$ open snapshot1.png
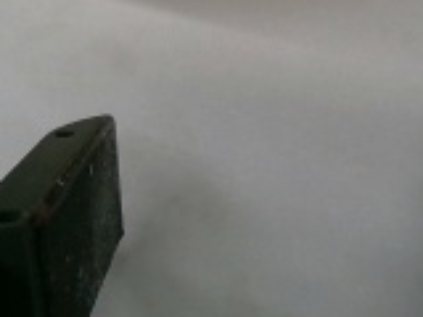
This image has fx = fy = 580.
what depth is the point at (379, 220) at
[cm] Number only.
10.8

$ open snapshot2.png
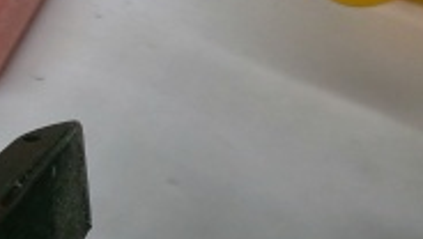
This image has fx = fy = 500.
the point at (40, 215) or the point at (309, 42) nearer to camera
point at (40, 215)

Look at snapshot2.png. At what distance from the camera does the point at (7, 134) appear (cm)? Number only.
14.3

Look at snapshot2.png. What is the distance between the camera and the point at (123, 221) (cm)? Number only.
12.6

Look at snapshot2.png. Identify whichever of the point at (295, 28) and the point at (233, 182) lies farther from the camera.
point at (295, 28)

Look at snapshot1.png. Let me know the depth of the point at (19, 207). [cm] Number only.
7.0

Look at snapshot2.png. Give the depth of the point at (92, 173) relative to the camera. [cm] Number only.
13.4

